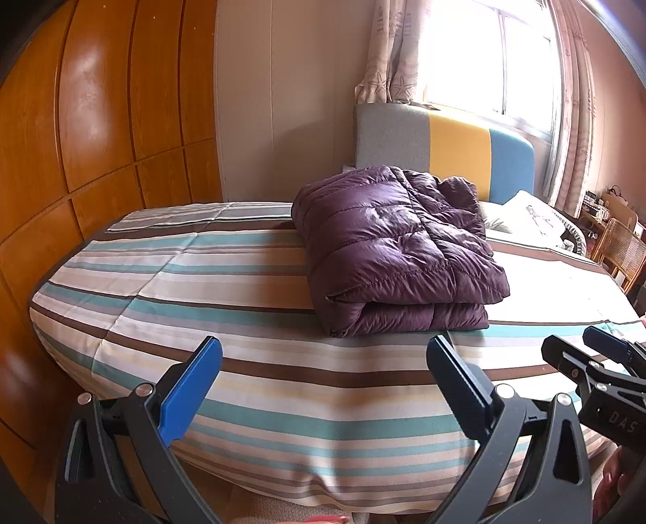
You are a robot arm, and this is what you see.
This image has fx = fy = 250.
What depth does the camera see pixel (x=363, y=438) at? Around 17.3 cm.
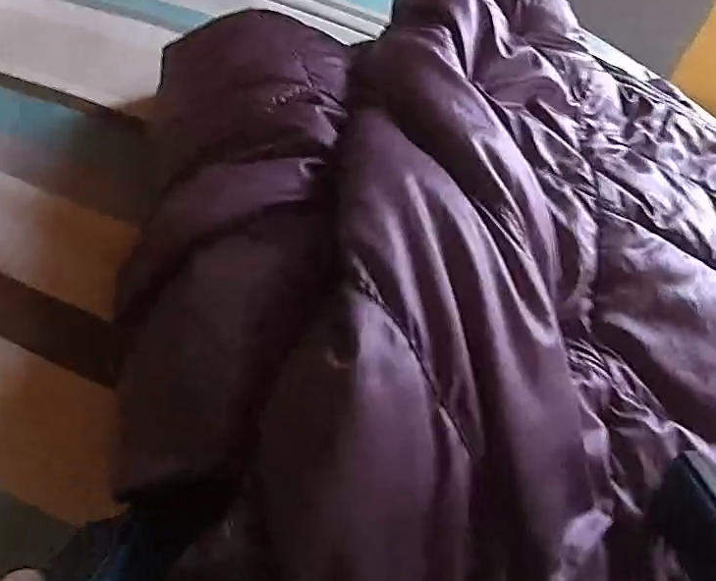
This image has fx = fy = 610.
What depth does the camera see pixel (x=291, y=415) at? Around 8.8 cm.
